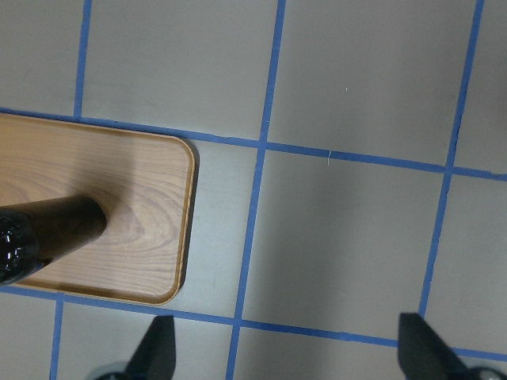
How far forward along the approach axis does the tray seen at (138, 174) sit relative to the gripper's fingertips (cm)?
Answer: About 32.4 cm
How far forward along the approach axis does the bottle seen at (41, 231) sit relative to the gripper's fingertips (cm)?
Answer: About 19.2 cm
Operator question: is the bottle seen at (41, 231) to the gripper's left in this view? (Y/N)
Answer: Y
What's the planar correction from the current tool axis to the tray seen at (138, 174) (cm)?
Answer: Left 16.6 cm / up 4.5 cm
